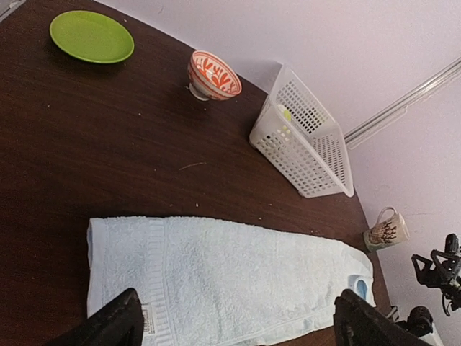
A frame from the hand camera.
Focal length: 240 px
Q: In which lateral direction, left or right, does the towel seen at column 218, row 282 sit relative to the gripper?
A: Left
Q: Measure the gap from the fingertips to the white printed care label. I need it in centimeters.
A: Approx. 3.9 cm
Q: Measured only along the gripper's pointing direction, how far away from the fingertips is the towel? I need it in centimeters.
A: Approx. 13.2 cm
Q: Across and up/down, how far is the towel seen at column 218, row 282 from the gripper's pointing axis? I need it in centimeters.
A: Left by 2.4 cm, down by 13.5 cm
